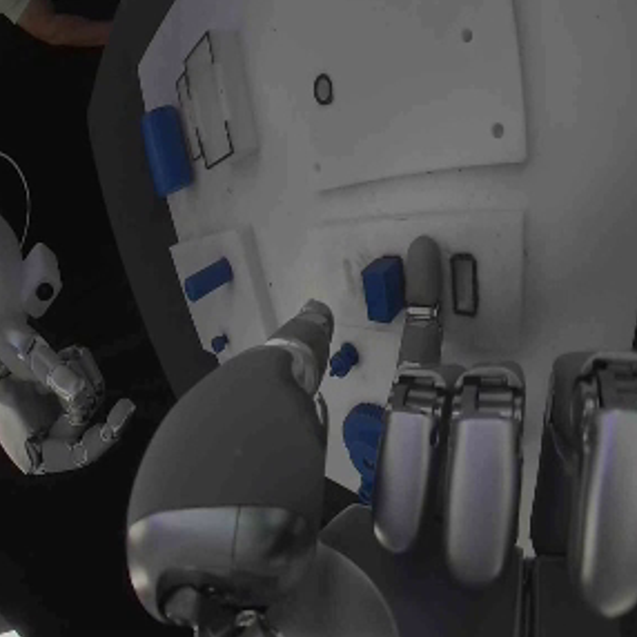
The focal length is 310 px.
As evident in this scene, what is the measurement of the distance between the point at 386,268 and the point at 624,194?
10.1 centimetres

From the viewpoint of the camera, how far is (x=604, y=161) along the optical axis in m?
0.07

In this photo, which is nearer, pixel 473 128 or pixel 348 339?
pixel 473 128

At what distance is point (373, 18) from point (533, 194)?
87mm

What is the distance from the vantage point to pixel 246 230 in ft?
0.72

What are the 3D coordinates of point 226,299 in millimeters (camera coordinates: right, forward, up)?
(-81, 264, 13)

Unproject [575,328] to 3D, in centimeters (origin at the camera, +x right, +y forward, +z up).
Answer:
(10.6, 9.7, -0.2)

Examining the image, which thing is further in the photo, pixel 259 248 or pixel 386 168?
pixel 259 248

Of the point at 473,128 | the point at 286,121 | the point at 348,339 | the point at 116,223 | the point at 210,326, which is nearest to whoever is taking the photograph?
the point at 473,128

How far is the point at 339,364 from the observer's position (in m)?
0.19

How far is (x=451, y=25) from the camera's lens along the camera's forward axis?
0.278 ft

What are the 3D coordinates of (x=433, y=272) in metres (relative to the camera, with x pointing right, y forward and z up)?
(0.047, 0.120, 0.015)

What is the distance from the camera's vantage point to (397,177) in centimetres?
13.2

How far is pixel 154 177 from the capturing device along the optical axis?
23.9cm

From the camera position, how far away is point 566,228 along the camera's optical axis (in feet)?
0.29

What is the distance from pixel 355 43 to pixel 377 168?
0.152 feet

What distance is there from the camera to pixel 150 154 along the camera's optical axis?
230mm

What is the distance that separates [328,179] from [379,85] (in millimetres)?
47

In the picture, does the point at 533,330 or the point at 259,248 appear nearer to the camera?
the point at 533,330

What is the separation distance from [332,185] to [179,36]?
19.0cm

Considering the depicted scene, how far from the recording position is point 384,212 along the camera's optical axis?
0.474ft

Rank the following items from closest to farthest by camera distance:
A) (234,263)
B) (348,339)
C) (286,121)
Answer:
(286,121)
(348,339)
(234,263)

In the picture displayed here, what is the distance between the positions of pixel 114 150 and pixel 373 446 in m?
0.50
